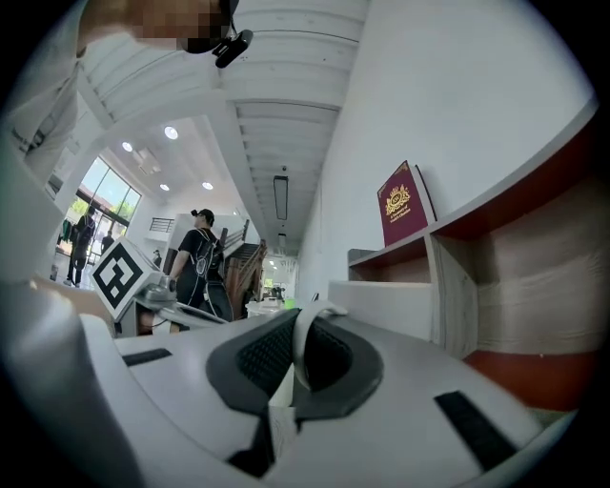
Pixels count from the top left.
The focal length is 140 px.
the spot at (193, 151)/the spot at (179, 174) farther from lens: the spot at (179, 174)
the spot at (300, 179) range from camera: 2.30 m
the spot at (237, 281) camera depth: 2.31 m
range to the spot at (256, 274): 3.57 m
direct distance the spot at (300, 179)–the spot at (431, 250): 2.38 m
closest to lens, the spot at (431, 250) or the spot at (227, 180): the spot at (431, 250)
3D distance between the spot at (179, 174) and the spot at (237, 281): 3.01 m
